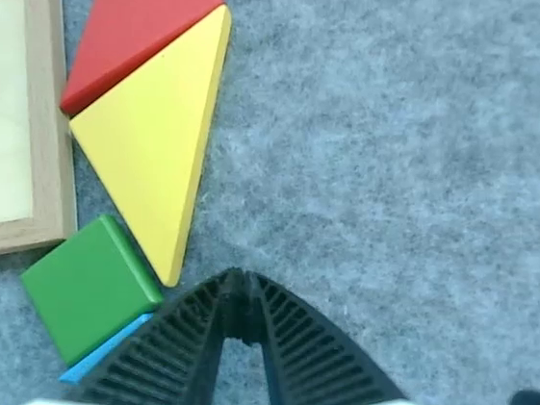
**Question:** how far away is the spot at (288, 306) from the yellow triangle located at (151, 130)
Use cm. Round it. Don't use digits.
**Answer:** Seven centimetres

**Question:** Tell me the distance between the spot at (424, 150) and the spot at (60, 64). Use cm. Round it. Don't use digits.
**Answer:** Thirteen centimetres

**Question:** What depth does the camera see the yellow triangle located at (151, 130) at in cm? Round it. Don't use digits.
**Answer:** Fourteen centimetres

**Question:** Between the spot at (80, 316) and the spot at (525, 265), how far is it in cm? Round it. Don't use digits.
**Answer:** Fourteen centimetres

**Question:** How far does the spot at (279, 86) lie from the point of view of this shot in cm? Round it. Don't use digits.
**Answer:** Fifteen centimetres

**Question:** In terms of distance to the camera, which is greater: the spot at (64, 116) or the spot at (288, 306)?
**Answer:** The spot at (64, 116)

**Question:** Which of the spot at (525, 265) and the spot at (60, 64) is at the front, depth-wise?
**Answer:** The spot at (525, 265)

